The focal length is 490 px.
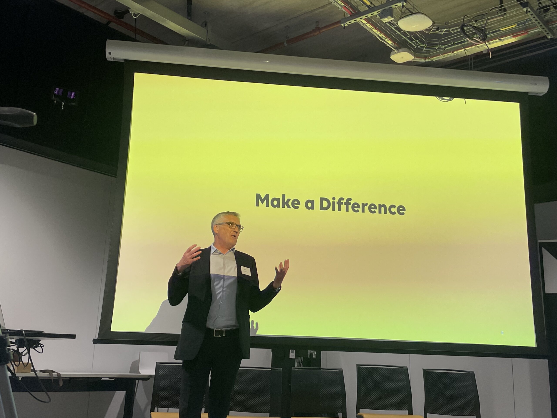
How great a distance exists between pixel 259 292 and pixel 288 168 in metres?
0.85

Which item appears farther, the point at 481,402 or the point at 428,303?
the point at 481,402

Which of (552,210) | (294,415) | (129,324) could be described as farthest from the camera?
(552,210)

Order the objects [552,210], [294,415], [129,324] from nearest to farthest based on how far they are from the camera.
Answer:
[129,324] → [294,415] → [552,210]

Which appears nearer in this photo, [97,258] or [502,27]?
[502,27]

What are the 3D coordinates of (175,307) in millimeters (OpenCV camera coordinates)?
(-631, 603, 2963)

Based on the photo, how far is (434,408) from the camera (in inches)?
154

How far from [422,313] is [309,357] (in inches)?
83.5

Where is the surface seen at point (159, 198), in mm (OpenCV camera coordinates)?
(-746, -66, 3053)

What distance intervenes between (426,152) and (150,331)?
2142 mm

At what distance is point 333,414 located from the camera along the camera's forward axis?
403 centimetres

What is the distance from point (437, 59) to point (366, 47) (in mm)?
958

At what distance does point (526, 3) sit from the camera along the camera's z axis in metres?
3.43

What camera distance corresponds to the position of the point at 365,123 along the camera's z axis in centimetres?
335

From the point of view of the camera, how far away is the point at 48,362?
14.2 feet

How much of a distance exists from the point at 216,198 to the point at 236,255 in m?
0.43

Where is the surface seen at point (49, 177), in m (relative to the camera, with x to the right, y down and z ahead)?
(-2.10, -0.29, 4.46)

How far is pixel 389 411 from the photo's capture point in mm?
5074

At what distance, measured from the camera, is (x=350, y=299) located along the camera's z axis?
305 cm

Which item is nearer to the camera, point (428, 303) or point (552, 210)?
point (428, 303)

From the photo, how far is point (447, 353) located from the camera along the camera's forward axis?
3020 millimetres

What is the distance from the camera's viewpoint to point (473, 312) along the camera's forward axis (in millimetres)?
3100

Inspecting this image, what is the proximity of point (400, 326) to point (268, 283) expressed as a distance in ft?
2.89
